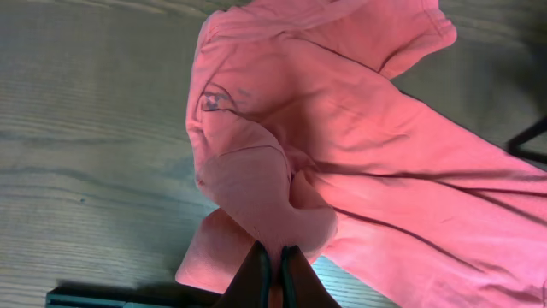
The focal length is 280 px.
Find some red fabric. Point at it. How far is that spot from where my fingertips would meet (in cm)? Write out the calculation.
Where the fingertips would meet: pixel (272, 252), depth ≈ 9.5 cm
Red fabric: pixel (340, 174), depth ≈ 36.8 cm
Ahead = object depth − fingertip depth = 36.8 − 9.5 = 27.3 cm
Right of the fingertips ≈ 8.7 cm
Down from the fingertips ≈ -0.8 cm
Total distance = √(ahead² + right² + down²) = √(27.3² + 8.7² + (-0.8)²) = 28.7 cm
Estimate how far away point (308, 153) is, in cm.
37.1
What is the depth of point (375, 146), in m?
0.373
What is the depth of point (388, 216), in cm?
37.0
